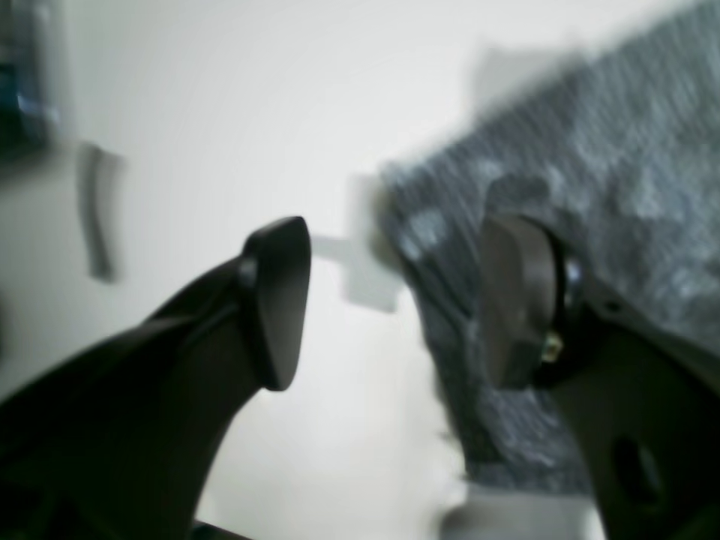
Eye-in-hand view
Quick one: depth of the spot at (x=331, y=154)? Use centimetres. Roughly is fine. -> The depth is 21 cm.
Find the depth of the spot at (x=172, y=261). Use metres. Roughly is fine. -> Maybe 0.32 m.
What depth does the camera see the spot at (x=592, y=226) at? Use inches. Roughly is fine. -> 6 in from the camera.
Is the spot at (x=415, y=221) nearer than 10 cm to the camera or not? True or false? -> False
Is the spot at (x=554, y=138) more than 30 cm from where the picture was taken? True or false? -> False
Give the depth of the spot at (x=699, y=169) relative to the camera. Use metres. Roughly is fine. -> Somewhere near 0.12 m.
